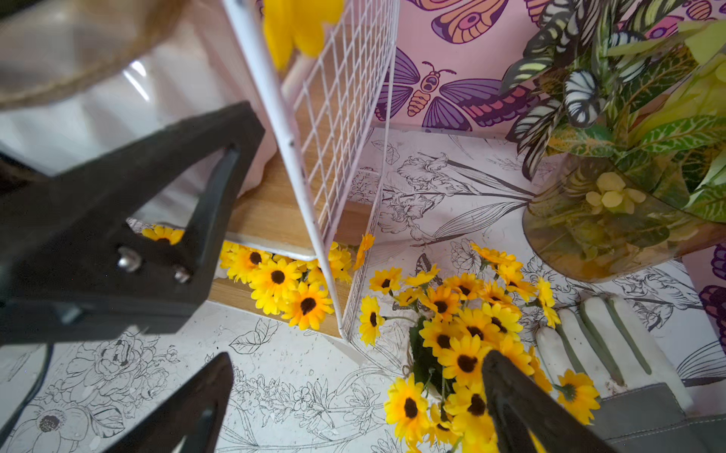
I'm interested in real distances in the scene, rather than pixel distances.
Input: If I drew a straight line from pixel (147, 386) to pixel (507, 429), how long would it be? Don't use digits.
Output: forty centimetres
Input: How far does the camera sit from pixel (598, 424)? Don't use digits.
Output: twenty-seven centimetres
Input: What's the straight distance from pixel (403, 129) over to pixel (407, 234)? Don't use digits.
Output: twenty-four centimetres
Input: Camera distance of pixel (403, 129)? Don't use digits.
Output: fifty-three centimetres
Input: Could you work out the distance between pixel (598, 424) and pixel (140, 185)? Don't use digits.
Output: forty-three centimetres
